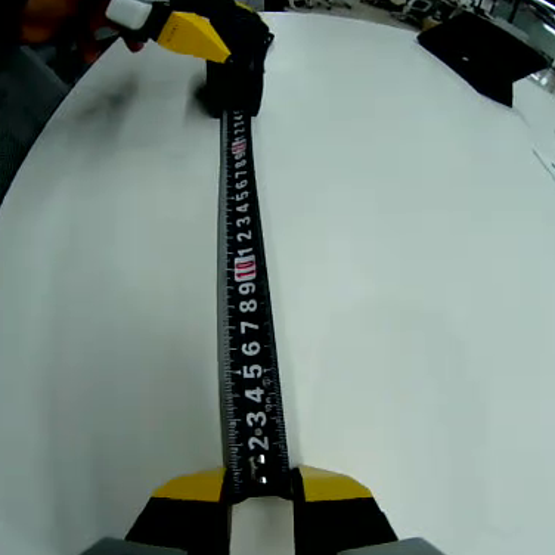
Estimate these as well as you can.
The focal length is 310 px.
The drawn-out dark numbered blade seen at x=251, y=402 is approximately twenty-four millimetres in width.
